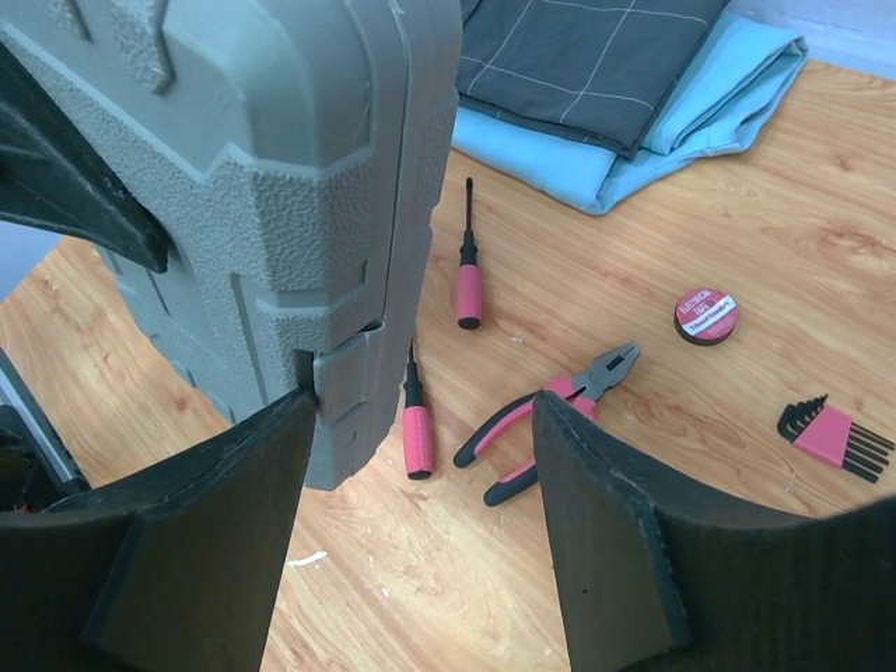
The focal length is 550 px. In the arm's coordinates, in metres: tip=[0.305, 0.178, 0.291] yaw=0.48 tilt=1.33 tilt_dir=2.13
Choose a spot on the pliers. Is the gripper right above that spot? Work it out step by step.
Pliers: pixel (611, 367)
Where the gripper would land: (545, 521)
Gap right in the picture ≈ 0.059 m
Gap up in the picture ≈ 0.105 m
Picture right, in the arm's axes = (cos(yaw), sin(yaw)) = (cos(0.48), sin(0.48)) = (0.887, 0.462)
Picture up, in the arm's axes = (-sin(yaw), cos(yaw)) = (-0.462, 0.887)
Move = gap right × picture right + gap up × picture up = 0.059 × (0.887, 0.462) + 0.105 × (-0.462, 0.887) = (0.004, 0.120) m
Goal = tip + move = (0.305, 0.178) + (0.004, 0.120) = (0.309, 0.298) m
Length of the move = √(0.004² + 0.120²) = 0.120 m
Lined up (within 0.02 m)? 0.120 ≥ 0.02, so no
